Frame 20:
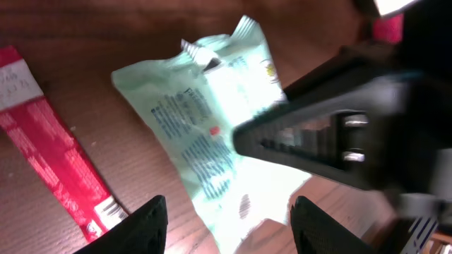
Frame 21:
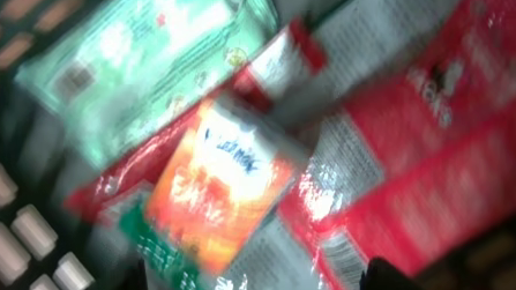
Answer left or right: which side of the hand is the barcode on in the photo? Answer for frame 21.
right
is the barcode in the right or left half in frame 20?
left
